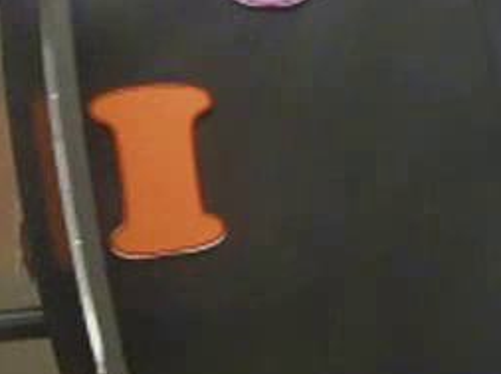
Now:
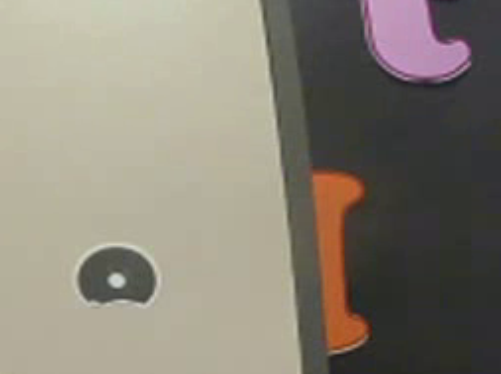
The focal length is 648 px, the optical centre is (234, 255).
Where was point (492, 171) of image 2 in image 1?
[339, 91]
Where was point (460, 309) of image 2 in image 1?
[312, 224]
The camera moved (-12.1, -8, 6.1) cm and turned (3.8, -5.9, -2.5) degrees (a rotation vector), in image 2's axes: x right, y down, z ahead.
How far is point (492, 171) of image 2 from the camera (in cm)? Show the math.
In image 1: (339, 91)
Lens distortion: too large to triangulate
Depth ~ 98.6 cm
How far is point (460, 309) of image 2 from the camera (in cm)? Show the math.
In image 1: (312, 224)
Lens distortion: too large to triangulate
Depth ~ 98.4 cm
